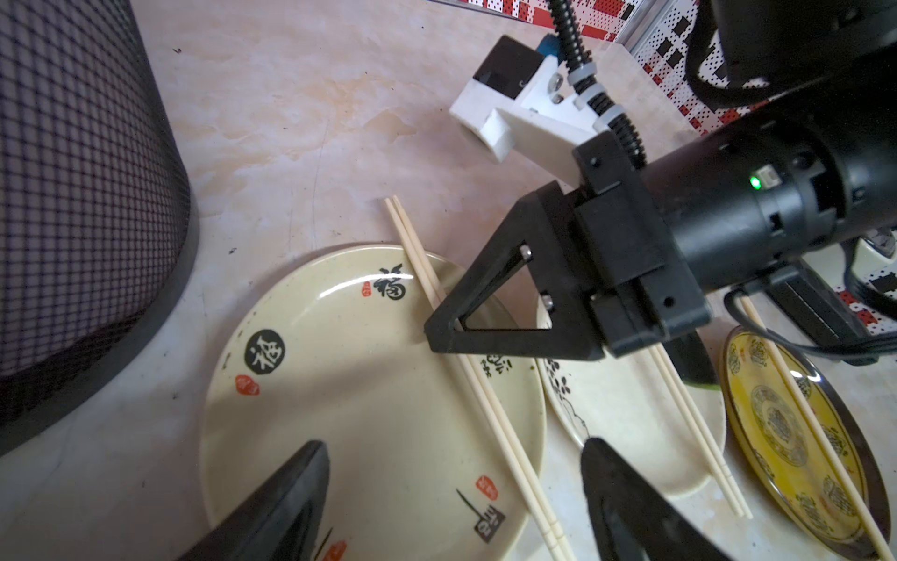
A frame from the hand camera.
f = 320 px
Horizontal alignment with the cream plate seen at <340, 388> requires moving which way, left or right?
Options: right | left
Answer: left
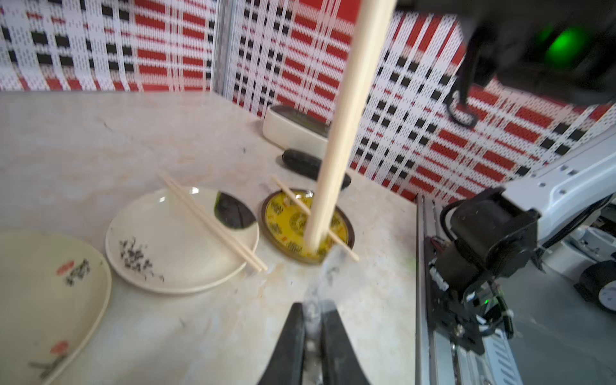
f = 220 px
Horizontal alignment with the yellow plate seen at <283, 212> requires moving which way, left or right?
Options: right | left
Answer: left
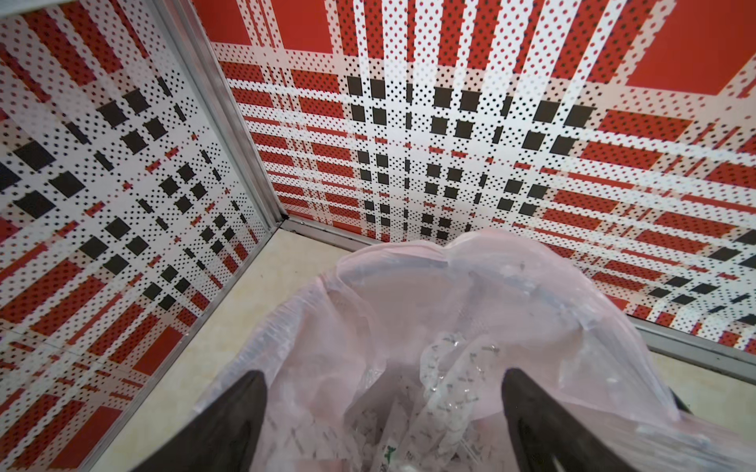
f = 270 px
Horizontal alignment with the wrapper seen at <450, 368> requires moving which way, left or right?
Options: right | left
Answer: right
